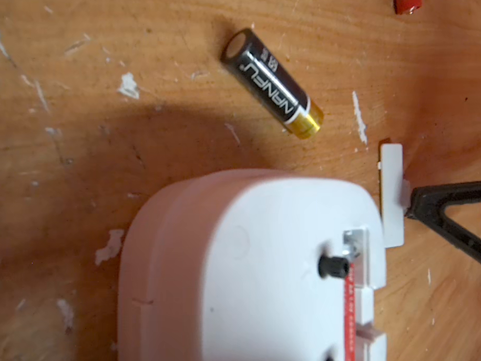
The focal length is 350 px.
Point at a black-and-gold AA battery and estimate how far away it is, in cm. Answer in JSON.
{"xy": [246, 56], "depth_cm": 12.0}
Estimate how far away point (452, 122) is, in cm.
29.0
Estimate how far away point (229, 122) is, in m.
0.132
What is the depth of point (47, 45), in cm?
9.0
